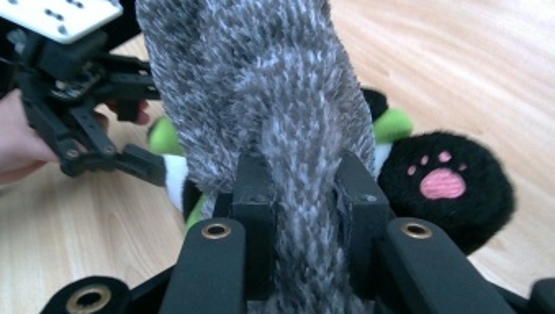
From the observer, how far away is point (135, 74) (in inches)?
11.15

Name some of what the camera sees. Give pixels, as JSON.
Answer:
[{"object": "grey fuzzy cloth", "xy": [254, 64]}]

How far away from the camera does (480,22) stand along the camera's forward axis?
0.35 meters

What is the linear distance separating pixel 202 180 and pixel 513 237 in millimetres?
212

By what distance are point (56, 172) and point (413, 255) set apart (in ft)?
1.30

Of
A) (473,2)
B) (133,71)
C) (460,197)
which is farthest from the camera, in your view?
(473,2)

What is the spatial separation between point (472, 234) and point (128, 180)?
299mm

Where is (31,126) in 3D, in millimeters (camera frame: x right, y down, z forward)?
(-170, -21, 239)

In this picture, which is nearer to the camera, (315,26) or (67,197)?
(315,26)

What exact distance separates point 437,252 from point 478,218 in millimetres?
63

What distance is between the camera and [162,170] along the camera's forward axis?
0.24m

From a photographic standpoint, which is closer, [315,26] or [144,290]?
[144,290]

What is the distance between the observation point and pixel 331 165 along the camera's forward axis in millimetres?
84

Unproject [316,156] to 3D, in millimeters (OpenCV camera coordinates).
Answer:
(9, 0, 83)

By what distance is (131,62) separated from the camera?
28.5 centimetres

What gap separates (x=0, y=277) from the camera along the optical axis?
1.000 ft

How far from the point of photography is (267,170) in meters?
0.09

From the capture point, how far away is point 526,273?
21.6 centimetres
